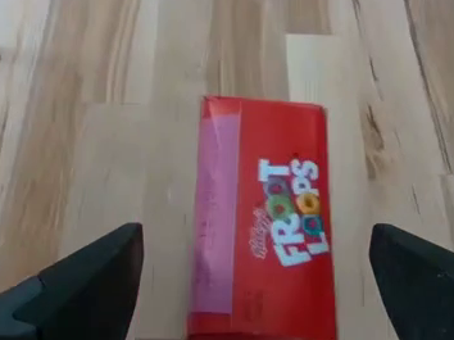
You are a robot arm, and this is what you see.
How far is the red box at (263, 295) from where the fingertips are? I'd put it at 14 millimeters.
